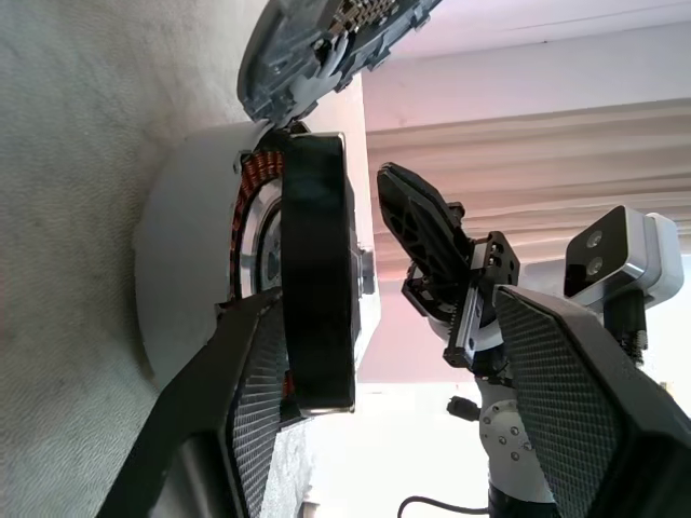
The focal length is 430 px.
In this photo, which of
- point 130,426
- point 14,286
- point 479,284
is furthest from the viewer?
point 479,284

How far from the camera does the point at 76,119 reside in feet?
0.305

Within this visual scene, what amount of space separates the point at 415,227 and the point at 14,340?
16.2 centimetres

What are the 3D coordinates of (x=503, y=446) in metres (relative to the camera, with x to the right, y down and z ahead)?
(0.099, 0.120, 0.276)

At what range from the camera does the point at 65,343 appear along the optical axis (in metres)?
0.088

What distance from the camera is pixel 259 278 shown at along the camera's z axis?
12.5cm

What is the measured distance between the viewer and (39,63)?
0.274 feet

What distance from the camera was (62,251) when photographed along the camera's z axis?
8.8 centimetres

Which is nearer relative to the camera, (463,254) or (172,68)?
(172,68)

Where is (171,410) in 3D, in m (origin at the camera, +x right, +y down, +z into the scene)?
(-0.027, 0.022, 0.063)

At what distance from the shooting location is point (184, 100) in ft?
0.449

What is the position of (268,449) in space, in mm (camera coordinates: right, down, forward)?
(-16, 37, 84)

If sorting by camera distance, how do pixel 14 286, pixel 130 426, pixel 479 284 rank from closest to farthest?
1. pixel 14 286
2. pixel 130 426
3. pixel 479 284

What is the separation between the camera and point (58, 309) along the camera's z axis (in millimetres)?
86

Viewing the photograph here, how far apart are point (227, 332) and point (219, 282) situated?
0.103ft

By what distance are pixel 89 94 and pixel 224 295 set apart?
5.6cm

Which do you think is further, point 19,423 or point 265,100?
point 265,100

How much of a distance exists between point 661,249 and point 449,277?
98 millimetres

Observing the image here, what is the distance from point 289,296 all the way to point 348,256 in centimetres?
1.7

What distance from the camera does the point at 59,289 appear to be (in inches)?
3.42

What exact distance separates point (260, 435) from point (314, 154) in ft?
0.233

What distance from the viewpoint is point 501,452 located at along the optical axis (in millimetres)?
278
